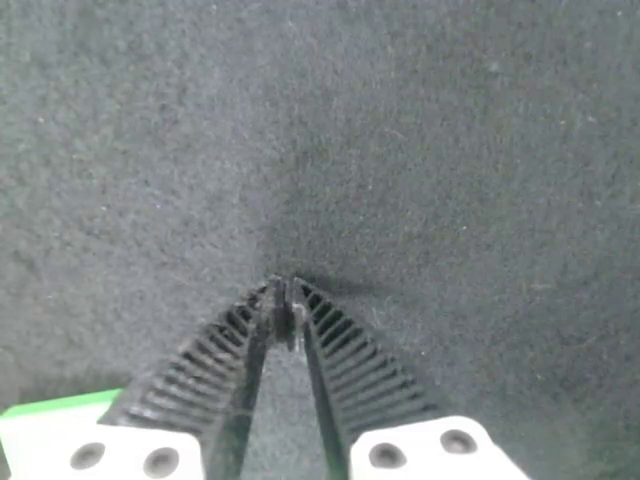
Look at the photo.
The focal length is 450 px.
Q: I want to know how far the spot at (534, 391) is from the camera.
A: The depth is 5 inches.
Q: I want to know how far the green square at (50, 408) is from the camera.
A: The depth is 5 inches.
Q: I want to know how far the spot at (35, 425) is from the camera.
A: The depth is 5 inches.
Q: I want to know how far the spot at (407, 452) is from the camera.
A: The depth is 3 inches.
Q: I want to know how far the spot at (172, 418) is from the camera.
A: The depth is 3 inches.
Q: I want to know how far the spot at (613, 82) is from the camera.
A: The depth is 5 inches.
